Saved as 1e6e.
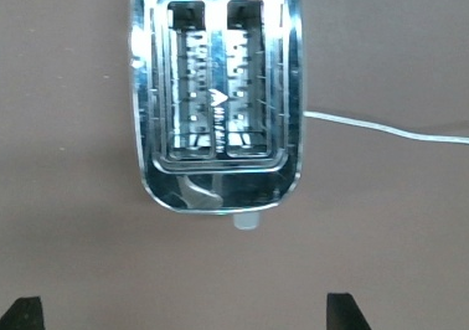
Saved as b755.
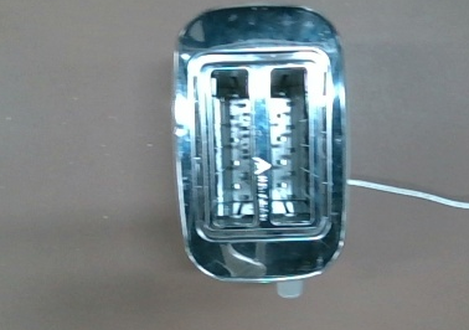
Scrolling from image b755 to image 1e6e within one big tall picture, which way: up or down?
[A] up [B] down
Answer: B
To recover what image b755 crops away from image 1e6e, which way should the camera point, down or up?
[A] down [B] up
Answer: A
